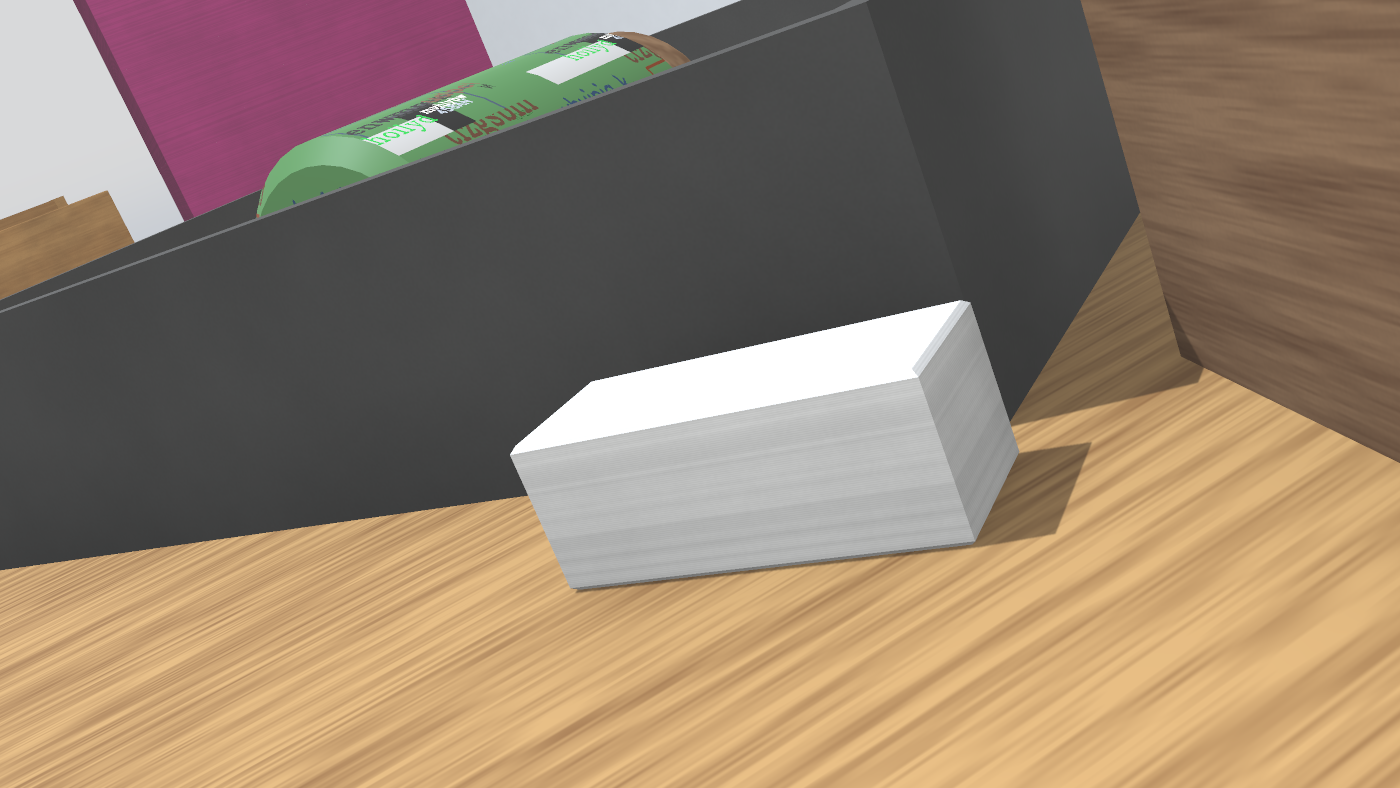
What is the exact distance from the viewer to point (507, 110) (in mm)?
370

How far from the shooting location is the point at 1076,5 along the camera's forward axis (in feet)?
0.971

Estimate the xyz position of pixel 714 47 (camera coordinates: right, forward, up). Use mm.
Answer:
(6, 542, 144)

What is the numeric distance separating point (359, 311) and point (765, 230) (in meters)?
0.104

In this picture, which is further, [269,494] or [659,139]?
[269,494]

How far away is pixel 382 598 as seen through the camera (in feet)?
0.854

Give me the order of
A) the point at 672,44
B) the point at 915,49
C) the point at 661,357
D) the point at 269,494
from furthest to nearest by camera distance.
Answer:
1. the point at 672,44
2. the point at 269,494
3. the point at 661,357
4. the point at 915,49

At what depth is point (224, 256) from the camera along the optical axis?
0.299 metres

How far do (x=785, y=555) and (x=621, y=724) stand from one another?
4.0 cm

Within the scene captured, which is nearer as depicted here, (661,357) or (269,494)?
(661,357)

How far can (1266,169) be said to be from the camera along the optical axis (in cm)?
17.1

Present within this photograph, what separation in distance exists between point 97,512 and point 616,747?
25.6cm

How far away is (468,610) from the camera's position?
0.238 metres

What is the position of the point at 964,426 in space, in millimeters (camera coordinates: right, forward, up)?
(39, 192, -5)

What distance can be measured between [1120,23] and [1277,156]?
0.132 ft

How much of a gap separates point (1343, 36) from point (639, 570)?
13.0 cm

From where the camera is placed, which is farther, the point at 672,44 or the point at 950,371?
the point at 672,44

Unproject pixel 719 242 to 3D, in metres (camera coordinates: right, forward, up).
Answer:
(0.004, 0.235, 0.027)

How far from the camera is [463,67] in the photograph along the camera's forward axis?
1966 mm

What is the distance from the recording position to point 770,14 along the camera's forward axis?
524 mm

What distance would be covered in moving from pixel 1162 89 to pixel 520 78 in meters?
0.238

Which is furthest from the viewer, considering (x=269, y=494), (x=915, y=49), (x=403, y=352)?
(x=269, y=494)

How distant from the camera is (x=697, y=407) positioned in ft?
0.661
